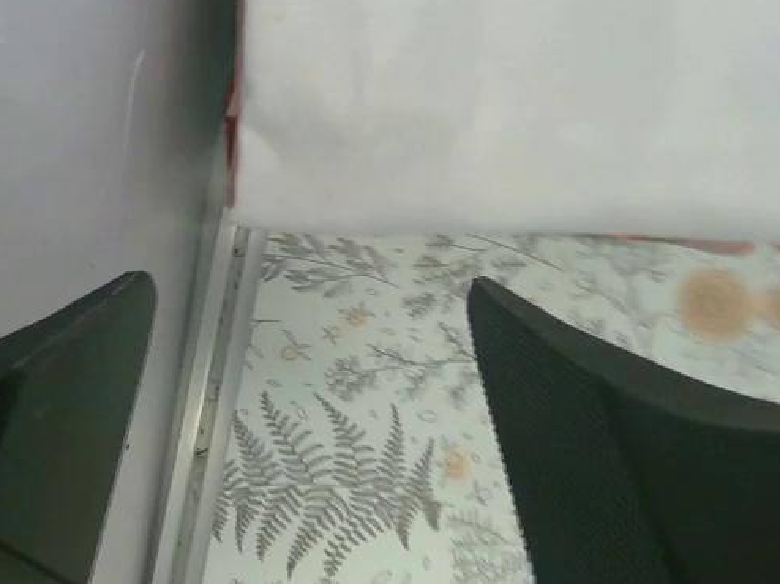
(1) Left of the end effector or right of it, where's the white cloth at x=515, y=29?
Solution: right
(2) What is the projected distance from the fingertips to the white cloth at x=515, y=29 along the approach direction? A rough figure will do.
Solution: roughly 0.12 m
